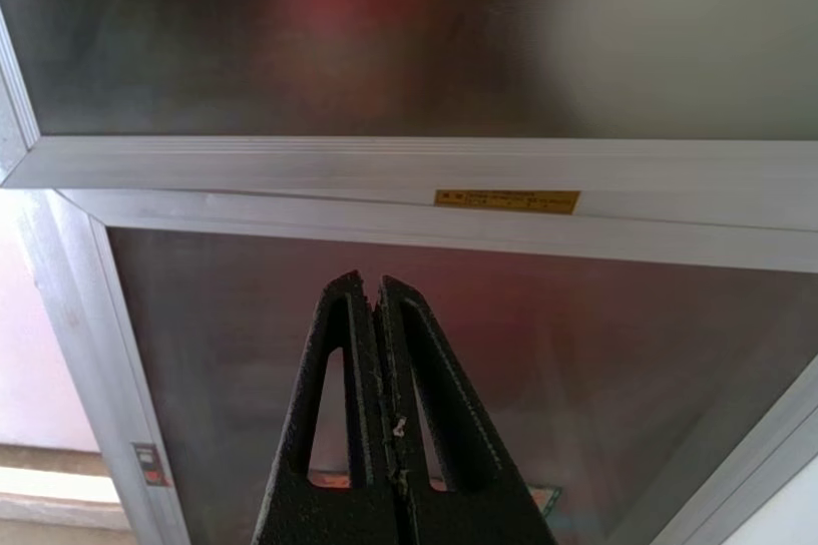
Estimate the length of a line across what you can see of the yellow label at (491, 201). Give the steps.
True size ≈ 8.7 cm
Opposite edges: (434, 200), (577, 203)
Apparent size = √((577 − 434)² + (203 − 200)²) = 143 px
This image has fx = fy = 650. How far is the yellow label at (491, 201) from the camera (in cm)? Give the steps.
Depth = focal length × true size / apparent size = 650 × 8.7 / 143 = 39.5 cm
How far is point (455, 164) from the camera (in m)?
0.384
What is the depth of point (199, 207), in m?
0.435
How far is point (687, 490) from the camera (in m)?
0.629
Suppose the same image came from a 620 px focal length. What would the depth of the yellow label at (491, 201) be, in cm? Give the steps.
Depth = focal length × true size / apparent size = 620 × 8.7 / 143 = 37.7 cm
